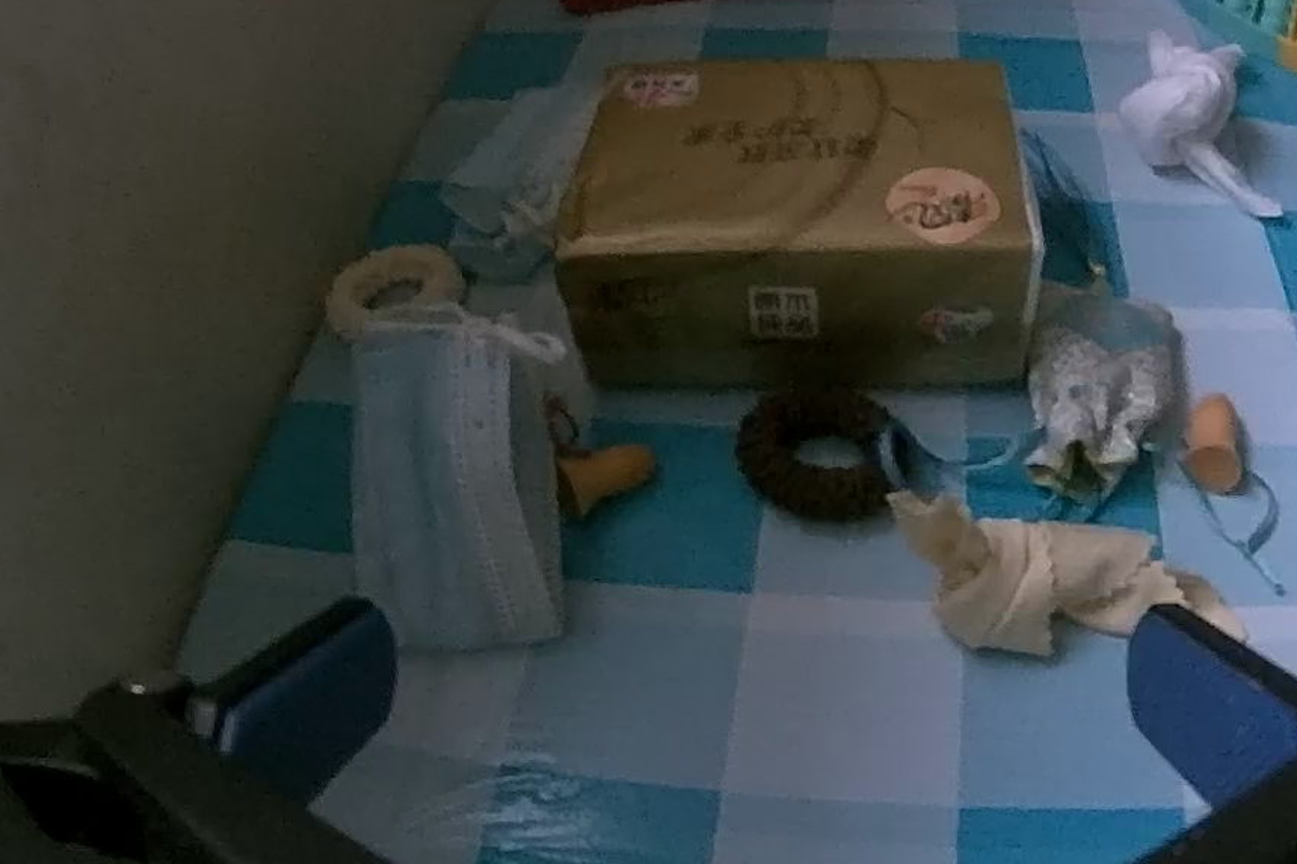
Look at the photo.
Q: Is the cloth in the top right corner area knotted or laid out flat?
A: Knotted
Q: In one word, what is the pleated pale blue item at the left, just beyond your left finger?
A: Mask
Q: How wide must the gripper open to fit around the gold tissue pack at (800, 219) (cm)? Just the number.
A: 13.5
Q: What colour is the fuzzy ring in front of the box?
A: Dark brown
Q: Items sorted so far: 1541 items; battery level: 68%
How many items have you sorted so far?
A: I have sorted 1541 items so far.
